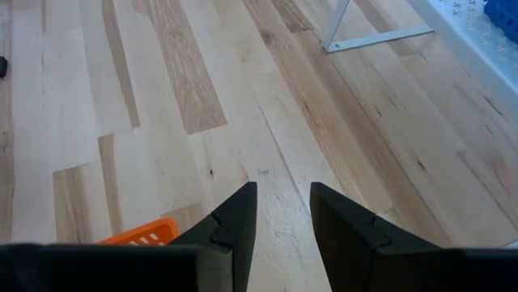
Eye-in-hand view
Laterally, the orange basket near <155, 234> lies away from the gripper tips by 0.088 m to the left.
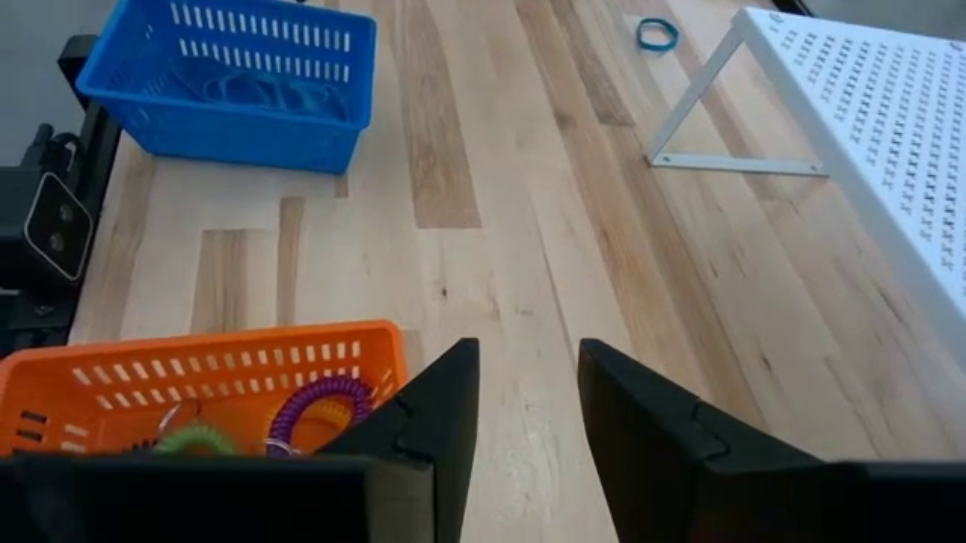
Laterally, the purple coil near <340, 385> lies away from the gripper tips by 0.083 m to the left.
